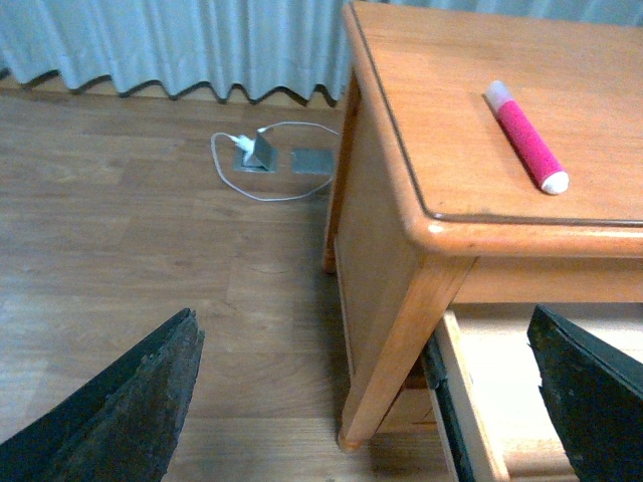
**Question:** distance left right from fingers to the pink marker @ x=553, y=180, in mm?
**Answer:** Probably 138 millimeters to the right.

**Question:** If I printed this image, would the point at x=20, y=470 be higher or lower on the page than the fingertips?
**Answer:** In the image, the point at x=20, y=470 appears lower than the fingertips.

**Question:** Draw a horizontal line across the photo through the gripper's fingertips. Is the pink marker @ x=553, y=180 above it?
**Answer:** Yes.

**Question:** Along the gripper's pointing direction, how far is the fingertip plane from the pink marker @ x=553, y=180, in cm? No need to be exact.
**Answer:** 16 centimeters more.

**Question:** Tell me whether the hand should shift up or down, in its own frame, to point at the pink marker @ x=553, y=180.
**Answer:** The gripper should go down.

